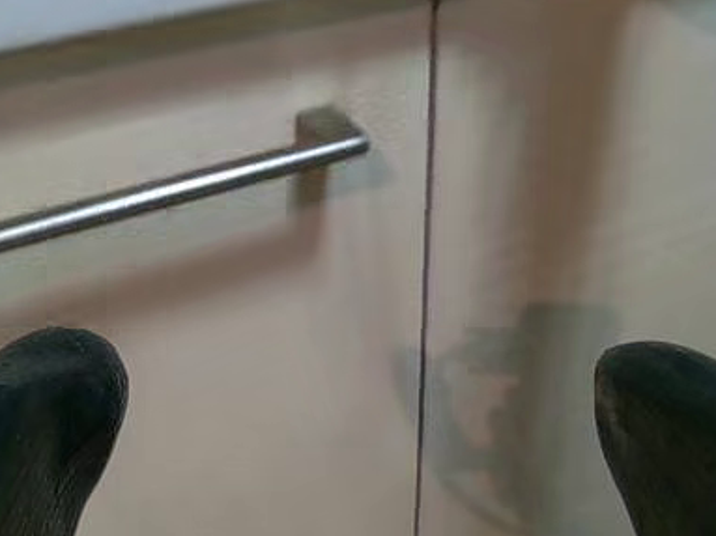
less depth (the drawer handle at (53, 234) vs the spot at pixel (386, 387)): the drawer handle at (53, 234)
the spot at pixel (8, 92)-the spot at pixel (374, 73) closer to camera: the spot at pixel (8, 92)
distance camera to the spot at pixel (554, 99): 33.2 centimetres
